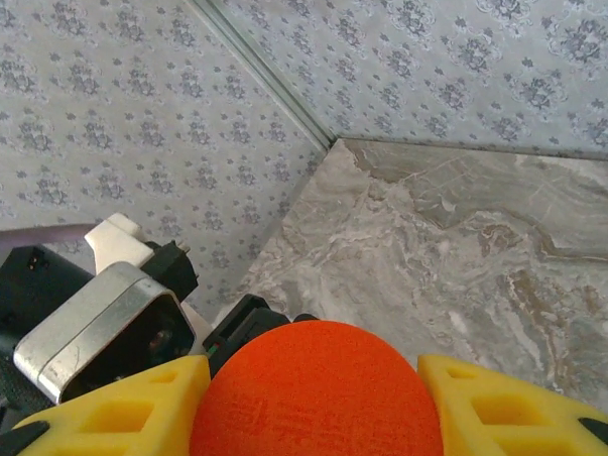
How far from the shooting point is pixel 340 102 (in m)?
0.746

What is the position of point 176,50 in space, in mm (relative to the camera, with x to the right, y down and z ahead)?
(-224, -313, 692)

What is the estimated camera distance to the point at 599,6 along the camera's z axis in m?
0.340

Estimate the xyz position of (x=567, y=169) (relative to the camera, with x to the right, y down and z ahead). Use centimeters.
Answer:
(33.2, -7.3, 48.9)

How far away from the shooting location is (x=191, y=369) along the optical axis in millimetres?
83

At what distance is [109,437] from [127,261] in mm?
87

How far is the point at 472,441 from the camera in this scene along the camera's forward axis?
0.203 feet

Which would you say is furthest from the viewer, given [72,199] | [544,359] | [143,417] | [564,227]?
[72,199]

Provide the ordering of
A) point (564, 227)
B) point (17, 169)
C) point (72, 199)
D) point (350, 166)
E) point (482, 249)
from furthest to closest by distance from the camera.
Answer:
point (350, 166) → point (72, 199) → point (17, 169) → point (482, 249) → point (564, 227)

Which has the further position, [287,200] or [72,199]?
[287,200]

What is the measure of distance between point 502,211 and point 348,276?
0.241 m

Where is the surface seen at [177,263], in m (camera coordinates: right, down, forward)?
(-0.045, 0.013, 0.140)

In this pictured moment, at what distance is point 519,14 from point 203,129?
1.796 ft

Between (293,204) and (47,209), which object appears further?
(293,204)

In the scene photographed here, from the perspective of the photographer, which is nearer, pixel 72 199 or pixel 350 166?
pixel 72 199

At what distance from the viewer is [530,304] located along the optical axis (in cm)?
43.1

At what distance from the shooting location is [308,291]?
26.06 inches

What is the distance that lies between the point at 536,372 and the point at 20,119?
0.756m

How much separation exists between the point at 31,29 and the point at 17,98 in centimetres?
10.2

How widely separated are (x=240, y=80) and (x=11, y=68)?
0.365 m

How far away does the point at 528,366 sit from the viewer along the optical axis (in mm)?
400

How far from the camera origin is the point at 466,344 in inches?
17.79

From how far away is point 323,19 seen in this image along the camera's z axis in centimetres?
57.2
